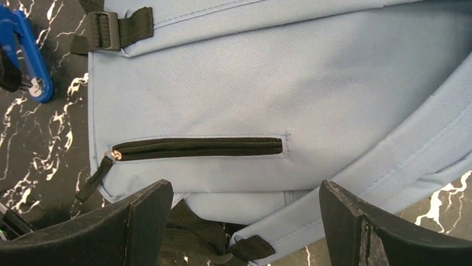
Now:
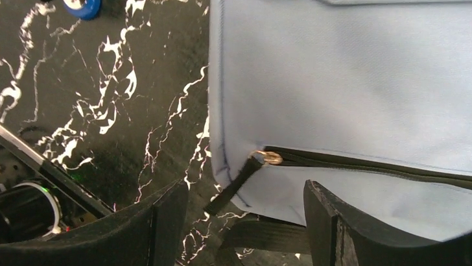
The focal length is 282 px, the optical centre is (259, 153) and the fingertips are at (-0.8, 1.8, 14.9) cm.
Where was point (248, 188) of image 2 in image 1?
[108, 181]
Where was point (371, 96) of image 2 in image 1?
[156, 102]
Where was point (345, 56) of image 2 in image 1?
[141, 83]
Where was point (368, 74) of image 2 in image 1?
[153, 90]
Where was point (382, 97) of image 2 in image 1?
[161, 101]
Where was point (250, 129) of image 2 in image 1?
[104, 138]
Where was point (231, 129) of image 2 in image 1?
[98, 142]
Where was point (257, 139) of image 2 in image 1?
[108, 144]
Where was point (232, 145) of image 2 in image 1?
[99, 154]
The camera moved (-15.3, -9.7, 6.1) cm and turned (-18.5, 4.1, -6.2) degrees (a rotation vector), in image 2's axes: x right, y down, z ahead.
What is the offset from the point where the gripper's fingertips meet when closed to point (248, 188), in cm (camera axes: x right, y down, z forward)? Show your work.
Match in image 1: (108, 181)
Lens distortion: small
With the camera's turn undone = (108, 181) rotated by (18.5, -4.1, 6.2) degrees = (78, 69)
Disparity in x = 78 − 248 = -170 px
Pixels from centre = 78 − 259 = -181 px
Depth = (focal length × move right − pixels from centre × move ahead) ÷ disparity = (282 × (-15.3) − (-181) × 6.1) ÷ (-170) = (-4314.6 − (-1104.1)) ÷ (-170) = -3210.5 ÷ (-170) = 18.9 cm
Right of the camera = (x − centre x) × depth ÷ focal length = (248 − 259) × 18.9 ÷ 282 = -0.7 cm
Down from the camera = (y − centre y) × depth ÷ focal length = (188 − 153) × 18.9 ÷ 282 = 2.3 cm
From the fingertips = (right, down, depth) − fingertips = (-0.7, 2.3, 18.9) − (-0.8, 1.8, 14.9) = (0.1, 0.5, 4.0) cm
Between the fingers? no
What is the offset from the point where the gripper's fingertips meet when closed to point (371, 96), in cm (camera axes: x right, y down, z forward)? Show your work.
Match in image 1: (156, 102)
Lens distortion: small
With the camera's turn undone = (156, 102) rotated by (18.5, -4.1, 6.2) degrees = (129, -20)
Disparity in x = 129 − 371 = -242 px
Pixels from centre = 129 − 259 = -130 px
Depth = (focal length × move right − pixels from centre × move ahead) ÷ disparity = (282 × (-15.3) − (-130) × 6.1) ÷ (-242) = (-4314.6 − (-793)) ÷ (-242) = -3521.6 ÷ (-242) = 14.6 cm
Right of the camera = (x − centre x) × depth ÷ focal length = (371 − 259) × 14.6 ÷ 282 = 5.8 cm
Down from the camera = (y − centre y) × depth ÷ focal length = (96 − 153) × 14.6 ÷ 282 = -3.0 cm
From the fingertips = (right, down, depth) − fingertips = (5.8, -3.0, 14.6) − (-0.8, 1.8, 14.9) = (6.6, -4.8, -0.3) cm
Between the fingers? no
